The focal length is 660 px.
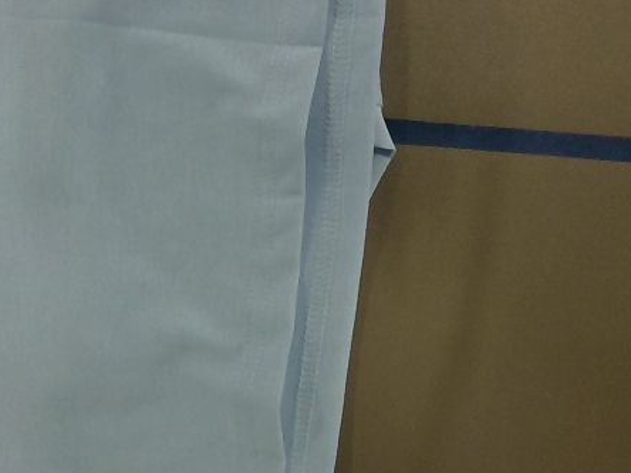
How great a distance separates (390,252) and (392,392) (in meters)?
0.057

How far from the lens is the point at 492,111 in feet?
0.857

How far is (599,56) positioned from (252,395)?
19.4 centimetres

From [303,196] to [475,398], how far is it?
0.107 meters

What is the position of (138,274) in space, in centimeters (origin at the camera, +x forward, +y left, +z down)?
(26.6, 7.1, 1.5)

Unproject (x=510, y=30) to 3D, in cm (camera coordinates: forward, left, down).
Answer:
(26.0, -7.8, -8.2)

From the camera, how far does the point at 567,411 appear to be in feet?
0.867

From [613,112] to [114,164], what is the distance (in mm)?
200

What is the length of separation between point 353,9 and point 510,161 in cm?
8.7

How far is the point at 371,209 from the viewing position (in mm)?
265

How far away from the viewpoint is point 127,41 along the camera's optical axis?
262mm

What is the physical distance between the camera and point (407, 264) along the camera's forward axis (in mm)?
265

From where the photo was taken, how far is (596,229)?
261mm

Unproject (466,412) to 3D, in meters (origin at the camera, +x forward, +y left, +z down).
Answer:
(0.266, -0.061, 0.071)

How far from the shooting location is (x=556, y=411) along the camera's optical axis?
0.868ft

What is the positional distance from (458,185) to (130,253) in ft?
0.442

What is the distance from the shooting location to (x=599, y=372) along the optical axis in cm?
26.3

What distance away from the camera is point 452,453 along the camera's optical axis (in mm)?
267
